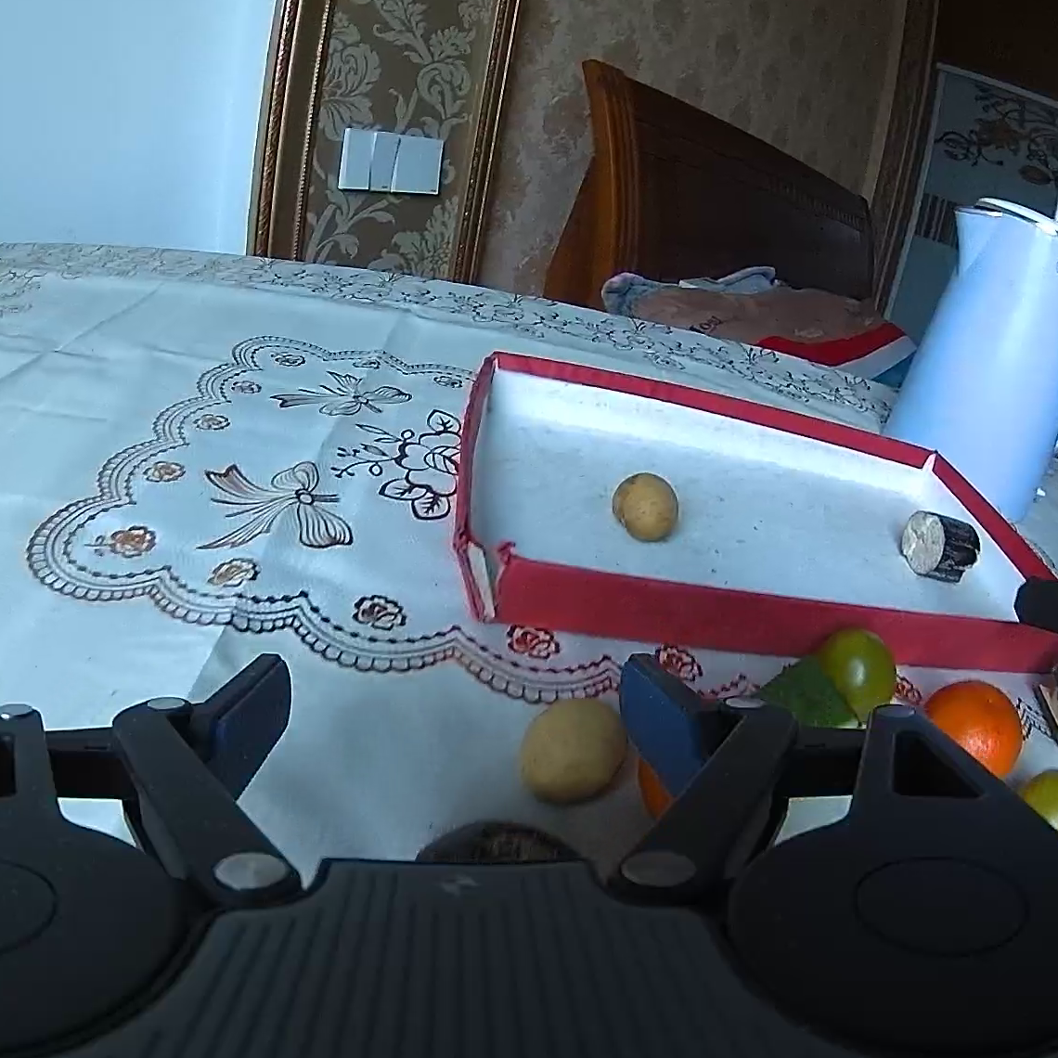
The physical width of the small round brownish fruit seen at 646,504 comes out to 2.7 cm.
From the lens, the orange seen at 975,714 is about 18.0 cm away.
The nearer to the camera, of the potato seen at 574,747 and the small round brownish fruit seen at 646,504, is the potato.
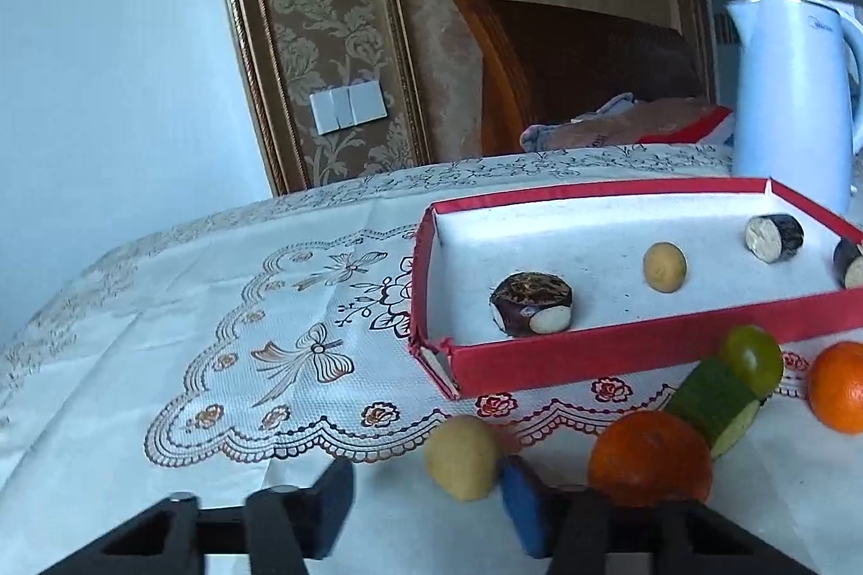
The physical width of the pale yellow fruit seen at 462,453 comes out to 2.8 cm.
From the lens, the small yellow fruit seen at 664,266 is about 24.3 cm away.
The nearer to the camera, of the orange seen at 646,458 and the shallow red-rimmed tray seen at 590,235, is the orange.
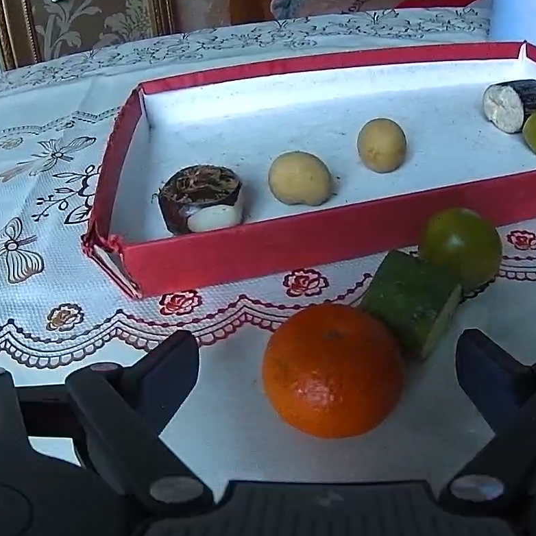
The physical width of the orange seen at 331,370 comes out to 4.2 cm.
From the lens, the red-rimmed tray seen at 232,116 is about 35.7 cm away.
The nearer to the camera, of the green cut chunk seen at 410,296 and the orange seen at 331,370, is the orange.
